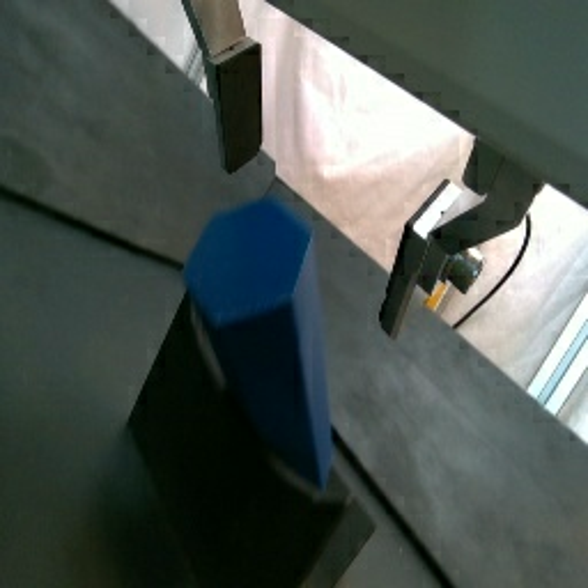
Can you tell if the surface at (86, 129) is closer to the camera than the surface at (352, 299)?
A) Yes
B) No
A)
Compare the surface at (26, 26) with the surface at (136, 490): which one is closer to the camera?
A) the surface at (26, 26)
B) the surface at (136, 490)
B)
How far is the surface at (235, 545) from where the picture was taken?
A) 74 cm
B) 16 cm
C) 7 cm
D) 34 cm
B)
Between the surface at (86, 129) and the surface at (136, 490), how far is it?
A) 105 cm
B) 195 cm
C) 30 cm
D) 56 cm
C)
Compute the depth of the surface at (251, 568) in camera coordinates.
A) 7 cm
B) 32 cm
C) 15 cm
C)
Please report the distance between the lens and the surface at (327, 56).
A) 27 cm
B) 123 cm
C) 74 cm
D) 44 cm
C)
